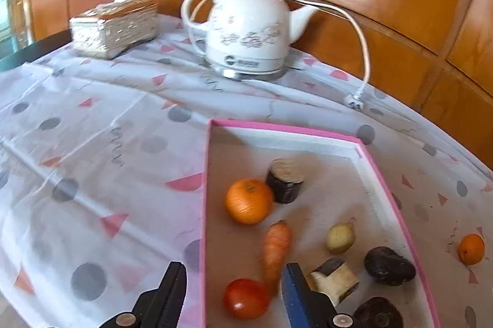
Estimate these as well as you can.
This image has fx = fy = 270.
| the white floral kettle camera depth | 14.1 inches |
| the red tomato width, estimated | 1.2 inches |
| the red tomato depth value | 6.5 inches |
| measured distance the white floral kettle seen at (250, 28) to the carrot seen at (279, 236) | 13.2 inches |
